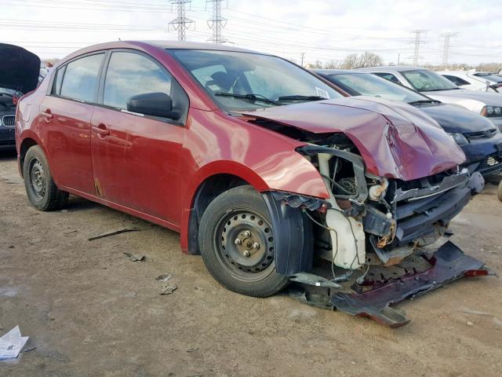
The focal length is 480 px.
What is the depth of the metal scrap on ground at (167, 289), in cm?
355.9
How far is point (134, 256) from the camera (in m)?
4.16
